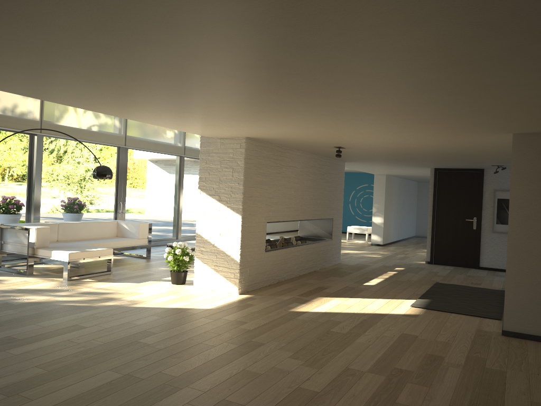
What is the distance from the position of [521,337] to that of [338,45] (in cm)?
368

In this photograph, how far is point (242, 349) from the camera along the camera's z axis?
3764mm

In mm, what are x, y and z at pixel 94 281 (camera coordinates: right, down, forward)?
(-2326, 1119, 6203)

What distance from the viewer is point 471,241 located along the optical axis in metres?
9.19

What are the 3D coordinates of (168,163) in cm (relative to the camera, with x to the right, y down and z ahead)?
(-232, -76, 1069)

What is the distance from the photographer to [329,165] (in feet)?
27.5

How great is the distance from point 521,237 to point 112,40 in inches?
158

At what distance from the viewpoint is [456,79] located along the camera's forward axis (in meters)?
2.65

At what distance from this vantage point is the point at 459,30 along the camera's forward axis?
1904 millimetres

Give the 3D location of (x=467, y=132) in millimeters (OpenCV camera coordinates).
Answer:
(1939, -630, 4617)

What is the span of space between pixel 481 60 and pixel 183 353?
2855 mm

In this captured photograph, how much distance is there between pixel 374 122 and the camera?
427 centimetres

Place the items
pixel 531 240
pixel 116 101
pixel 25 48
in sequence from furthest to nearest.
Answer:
1. pixel 531 240
2. pixel 116 101
3. pixel 25 48

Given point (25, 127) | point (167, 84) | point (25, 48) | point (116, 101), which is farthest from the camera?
point (25, 127)

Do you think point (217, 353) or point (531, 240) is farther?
point (531, 240)

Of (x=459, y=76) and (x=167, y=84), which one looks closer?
(x=459, y=76)

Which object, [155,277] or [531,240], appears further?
[155,277]

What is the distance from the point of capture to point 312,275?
751 centimetres

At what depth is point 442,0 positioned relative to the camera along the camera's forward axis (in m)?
1.62

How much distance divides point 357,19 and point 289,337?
3.02 metres

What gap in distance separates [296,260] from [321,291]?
1.08 metres

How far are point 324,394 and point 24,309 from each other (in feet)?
10.7

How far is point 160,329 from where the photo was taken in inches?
165
